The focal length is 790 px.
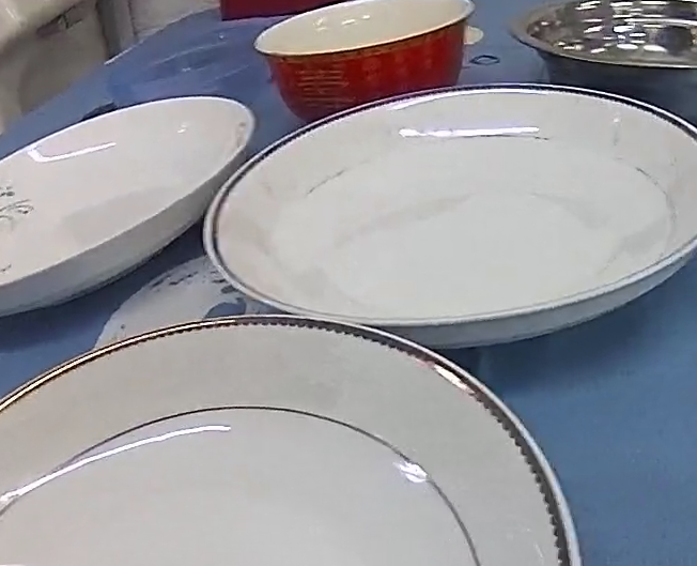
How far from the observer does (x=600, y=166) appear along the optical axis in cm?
29.7

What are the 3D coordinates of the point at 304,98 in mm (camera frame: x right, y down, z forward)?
(-23, -88, 377)

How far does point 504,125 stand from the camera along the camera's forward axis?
1.076 ft

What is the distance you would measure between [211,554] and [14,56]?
0.710 metres

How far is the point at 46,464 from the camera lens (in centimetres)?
20.6

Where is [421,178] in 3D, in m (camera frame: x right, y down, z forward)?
(0.028, -0.042, 0.319)

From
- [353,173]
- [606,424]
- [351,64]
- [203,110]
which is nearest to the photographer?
[606,424]

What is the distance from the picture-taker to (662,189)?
10.60 inches

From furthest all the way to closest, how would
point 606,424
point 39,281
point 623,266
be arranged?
point 39,281, point 623,266, point 606,424

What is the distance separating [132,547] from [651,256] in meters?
0.175

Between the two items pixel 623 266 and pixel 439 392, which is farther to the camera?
pixel 623 266

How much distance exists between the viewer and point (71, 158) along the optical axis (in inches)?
16.09

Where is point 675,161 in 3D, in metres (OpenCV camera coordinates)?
(0.116, -0.048, 0.272)

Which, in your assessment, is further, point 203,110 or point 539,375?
point 203,110

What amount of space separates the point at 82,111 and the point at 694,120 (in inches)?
17.14

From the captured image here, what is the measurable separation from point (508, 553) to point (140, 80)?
40.7 centimetres

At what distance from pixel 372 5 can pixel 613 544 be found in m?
0.345

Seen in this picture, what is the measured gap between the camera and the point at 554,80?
0.353m

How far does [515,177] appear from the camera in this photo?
308 millimetres

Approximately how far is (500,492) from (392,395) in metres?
0.042

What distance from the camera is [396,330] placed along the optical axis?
0.205 m

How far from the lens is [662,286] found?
0.244 m

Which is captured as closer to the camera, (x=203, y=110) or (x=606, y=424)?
(x=606, y=424)
